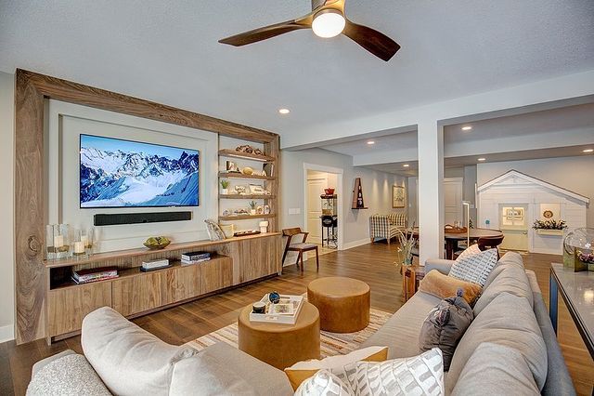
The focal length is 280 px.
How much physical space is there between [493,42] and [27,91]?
13.2 ft

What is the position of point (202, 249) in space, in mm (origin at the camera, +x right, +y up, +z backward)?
(-1344, -735, -4020)

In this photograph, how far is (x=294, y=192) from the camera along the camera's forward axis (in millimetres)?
5727

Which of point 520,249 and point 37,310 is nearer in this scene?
point 37,310

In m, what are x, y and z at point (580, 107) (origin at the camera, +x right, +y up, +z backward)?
(3.66, 1.17, -3.64)

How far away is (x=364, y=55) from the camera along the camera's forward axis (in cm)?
234

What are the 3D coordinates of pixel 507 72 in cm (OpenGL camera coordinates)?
(198, 118, -265)

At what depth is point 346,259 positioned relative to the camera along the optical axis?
5984 millimetres

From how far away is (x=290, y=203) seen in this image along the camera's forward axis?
5645mm

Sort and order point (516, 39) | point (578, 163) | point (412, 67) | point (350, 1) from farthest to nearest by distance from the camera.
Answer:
point (578, 163) → point (412, 67) → point (516, 39) → point (350, 1)

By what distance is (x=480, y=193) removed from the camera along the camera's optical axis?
714cm

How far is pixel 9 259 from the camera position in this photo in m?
2.63

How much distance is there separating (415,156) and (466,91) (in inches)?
135

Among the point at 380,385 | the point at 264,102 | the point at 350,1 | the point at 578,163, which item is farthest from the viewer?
the point at 578,163

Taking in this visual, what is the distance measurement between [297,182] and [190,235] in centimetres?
247

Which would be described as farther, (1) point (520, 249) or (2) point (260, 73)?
(1) point (520, 249)

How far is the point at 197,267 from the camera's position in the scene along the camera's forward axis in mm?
3602

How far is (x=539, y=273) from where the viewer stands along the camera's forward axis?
4.73 m

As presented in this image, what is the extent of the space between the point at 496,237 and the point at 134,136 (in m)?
5.13

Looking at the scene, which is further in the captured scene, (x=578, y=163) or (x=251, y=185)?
(x=578, y=163)

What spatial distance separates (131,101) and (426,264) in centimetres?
387

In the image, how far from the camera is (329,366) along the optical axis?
979 mm

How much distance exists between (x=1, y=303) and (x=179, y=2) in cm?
307
